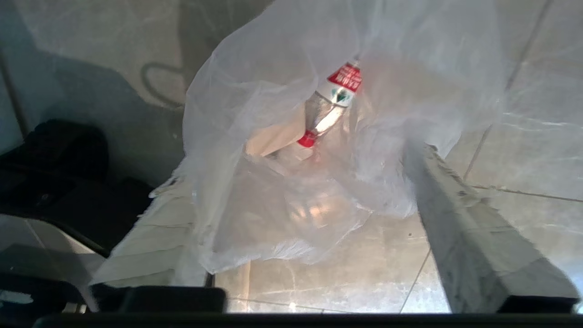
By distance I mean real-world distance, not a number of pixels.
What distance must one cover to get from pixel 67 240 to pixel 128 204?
90mm

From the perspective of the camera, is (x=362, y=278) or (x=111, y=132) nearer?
(x=111, y=132)

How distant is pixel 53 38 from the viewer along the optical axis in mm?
458

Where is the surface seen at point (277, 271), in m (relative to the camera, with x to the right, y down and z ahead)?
(-0.038, 0.253, 0.696)

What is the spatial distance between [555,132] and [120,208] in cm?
69.0

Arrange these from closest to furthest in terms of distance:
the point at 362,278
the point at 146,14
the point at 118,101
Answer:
the point at 146,14 → the point at 118,101 → the point at 362,278

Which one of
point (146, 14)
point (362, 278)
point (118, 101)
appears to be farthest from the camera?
point (362, 278)

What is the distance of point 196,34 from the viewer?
448 mm

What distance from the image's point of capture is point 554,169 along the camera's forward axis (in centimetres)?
53.1

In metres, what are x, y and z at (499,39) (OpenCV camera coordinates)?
(0.307, -0.185, 0.431)

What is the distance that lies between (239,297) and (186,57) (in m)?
0.580

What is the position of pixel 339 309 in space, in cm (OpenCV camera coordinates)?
(11.8, 37.0, 75.1)

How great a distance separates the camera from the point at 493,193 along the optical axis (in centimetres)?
55.9

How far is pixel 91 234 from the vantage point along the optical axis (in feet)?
1.068

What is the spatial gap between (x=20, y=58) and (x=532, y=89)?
0.827 metres

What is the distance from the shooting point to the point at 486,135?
1.655ft

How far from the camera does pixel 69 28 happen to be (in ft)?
1.476

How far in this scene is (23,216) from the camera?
0.985ft

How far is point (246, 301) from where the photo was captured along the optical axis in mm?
752

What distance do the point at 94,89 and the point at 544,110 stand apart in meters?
0.753

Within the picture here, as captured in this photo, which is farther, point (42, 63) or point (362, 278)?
point (362, 278)

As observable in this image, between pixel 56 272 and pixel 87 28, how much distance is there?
0.356m
